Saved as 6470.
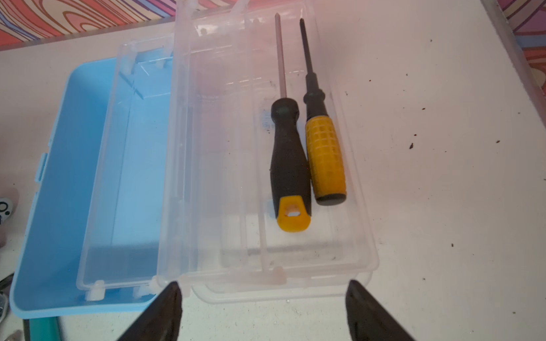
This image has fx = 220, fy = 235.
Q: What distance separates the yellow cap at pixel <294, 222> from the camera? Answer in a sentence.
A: Looking through the camera, the yellow cap at pixel <294, 222> is about 13.3 centimetres away.
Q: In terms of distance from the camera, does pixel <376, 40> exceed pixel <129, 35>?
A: No.
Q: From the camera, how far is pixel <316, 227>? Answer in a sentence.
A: Measured from the camera, pixel <316, 227> is 25.4 centimetres away.
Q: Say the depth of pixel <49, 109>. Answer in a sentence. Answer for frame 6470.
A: The depth at pixel <49, 109> is 35.0 centimetres.
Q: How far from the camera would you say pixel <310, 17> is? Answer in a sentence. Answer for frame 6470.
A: The picture puts pixel <310, 17> at a depth of 20.1 centimetres.
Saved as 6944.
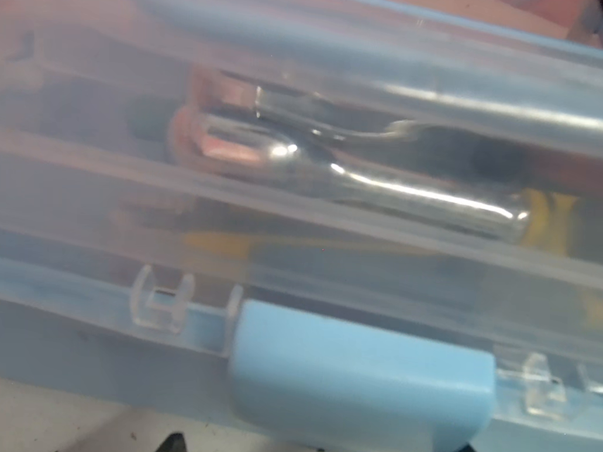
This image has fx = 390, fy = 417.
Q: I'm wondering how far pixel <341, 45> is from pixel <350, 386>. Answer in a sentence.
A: Going straight from pixel <350, 386> to pixel <341, 45> covers 5.2 centimetres.
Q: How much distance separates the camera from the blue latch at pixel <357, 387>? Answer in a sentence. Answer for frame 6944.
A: Measured from the camera, the blue latch at pixel <357, 387> is 6.5 centimetres away.
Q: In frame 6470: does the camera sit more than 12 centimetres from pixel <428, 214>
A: Yes.
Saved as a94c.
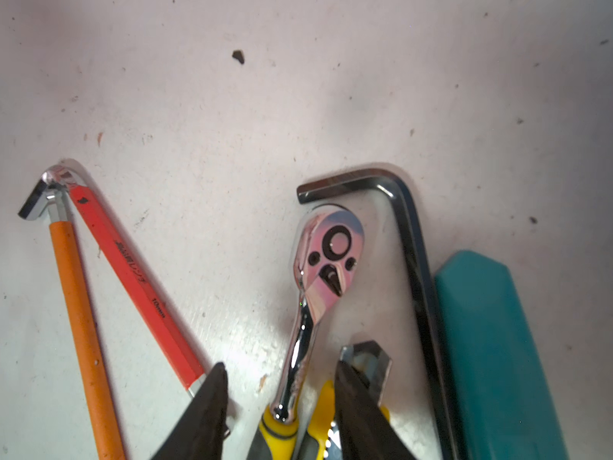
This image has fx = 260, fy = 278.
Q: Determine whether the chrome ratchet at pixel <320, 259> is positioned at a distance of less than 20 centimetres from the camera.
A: Yes.
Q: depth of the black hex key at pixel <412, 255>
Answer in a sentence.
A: From where the picture was taken, the black hex key at pixel <412, 255> is about 10.6 centimetres away.
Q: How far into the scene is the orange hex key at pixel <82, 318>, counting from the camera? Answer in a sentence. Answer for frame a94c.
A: From the lens, the orange hex key at pixel <82, 318> is about 13.8 centimetres away.
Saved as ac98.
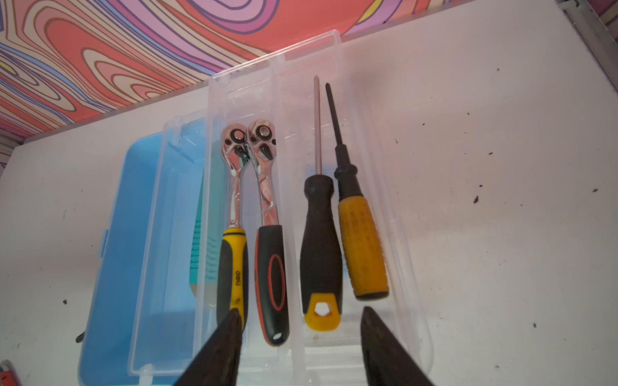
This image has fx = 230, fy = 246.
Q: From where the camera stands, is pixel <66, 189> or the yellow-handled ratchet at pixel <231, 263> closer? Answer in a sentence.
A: Of pixel <66, 189> and the yellow-handled ratchet at pixel <231, 263>, the one in front from the camera's view is the yellow-handled ratchet at pixel <231, 263>.
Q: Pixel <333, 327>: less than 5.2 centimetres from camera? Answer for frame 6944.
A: No.
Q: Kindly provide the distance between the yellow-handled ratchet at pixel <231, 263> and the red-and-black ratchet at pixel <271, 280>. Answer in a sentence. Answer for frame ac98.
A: The distance separating the yellow-handled ratchet at pixel <231, 263> and the red-and-black ratchet at pixel <271, 280> is roughly 3.1 centimetres.
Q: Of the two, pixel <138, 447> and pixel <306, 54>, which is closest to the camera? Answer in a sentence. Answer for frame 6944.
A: Pixel <138, 447> and pixel <306, 54> differ in depth, and the closer of them is pixel <306, 54>.
